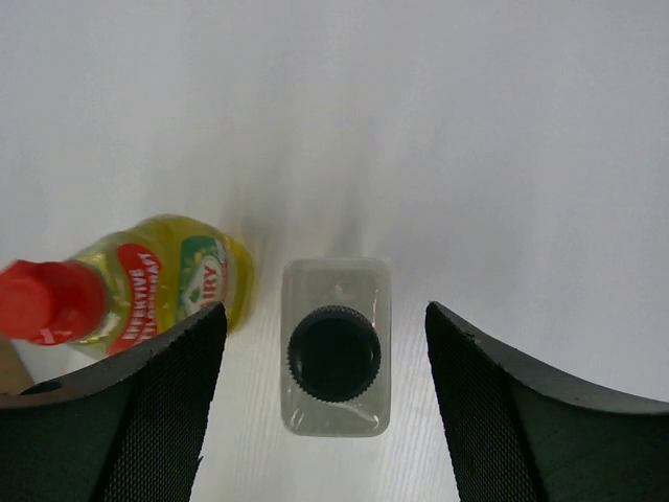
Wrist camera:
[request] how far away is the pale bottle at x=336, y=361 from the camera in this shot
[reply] Around 14.4cm.
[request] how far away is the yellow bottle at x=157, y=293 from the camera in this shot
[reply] Around 18.0cm.
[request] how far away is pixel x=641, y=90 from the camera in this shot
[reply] Around 32.9cm.
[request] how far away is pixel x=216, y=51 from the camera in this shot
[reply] Around 33.9cm.
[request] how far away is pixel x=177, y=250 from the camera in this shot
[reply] Around 20.5cm.
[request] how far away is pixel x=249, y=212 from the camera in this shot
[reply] Around 33.1cm.
